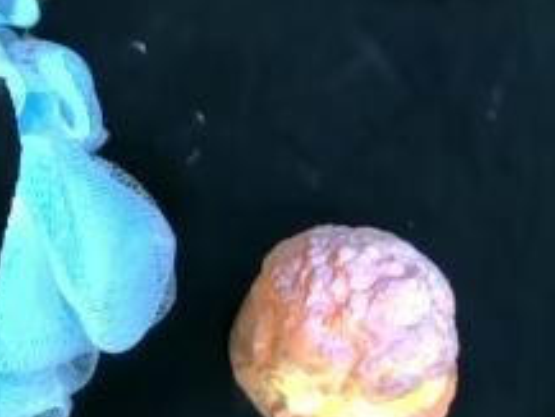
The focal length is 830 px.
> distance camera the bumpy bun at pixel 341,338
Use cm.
That's 25.4 centimetres.
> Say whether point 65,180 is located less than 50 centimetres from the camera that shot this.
yes
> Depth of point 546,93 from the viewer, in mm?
Looks like 361 millimetres.
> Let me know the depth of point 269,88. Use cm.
Close to 32.8 centimetres.
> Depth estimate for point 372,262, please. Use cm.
Somewhere near 26.0 centimetres.
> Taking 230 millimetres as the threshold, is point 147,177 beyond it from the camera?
yes
